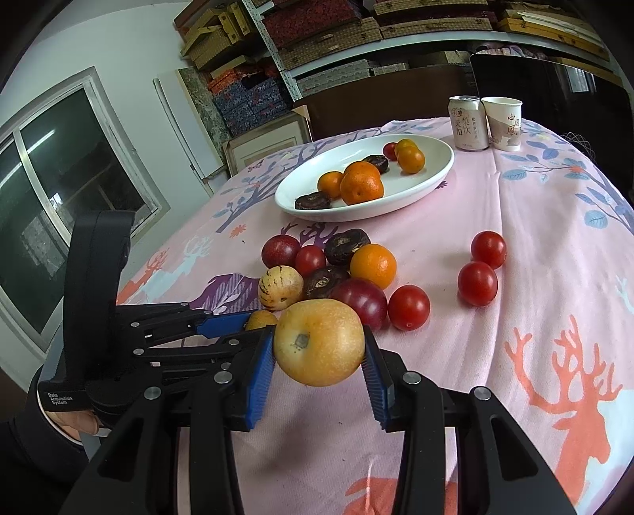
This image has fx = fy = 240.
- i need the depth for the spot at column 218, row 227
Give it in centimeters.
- Depth: 42.8 centimeters.
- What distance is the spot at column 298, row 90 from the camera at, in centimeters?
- It's about 106.7 centimeters away.
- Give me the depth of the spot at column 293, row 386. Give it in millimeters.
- Somewhere near 156 millimeters.
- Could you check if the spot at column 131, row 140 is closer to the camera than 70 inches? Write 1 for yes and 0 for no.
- 1
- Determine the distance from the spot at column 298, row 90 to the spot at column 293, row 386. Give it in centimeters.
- ~140.6 centimeters
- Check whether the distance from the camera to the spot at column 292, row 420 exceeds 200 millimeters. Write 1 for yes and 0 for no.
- 0
